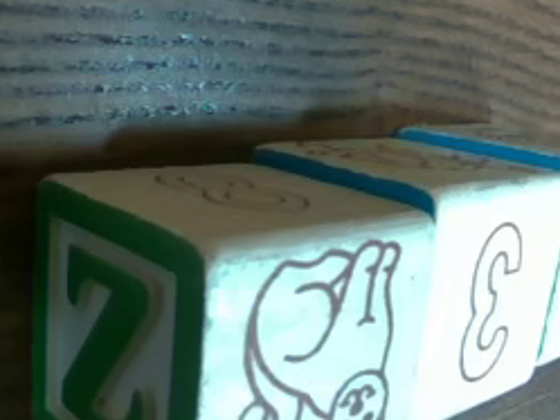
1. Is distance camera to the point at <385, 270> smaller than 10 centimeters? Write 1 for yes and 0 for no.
1
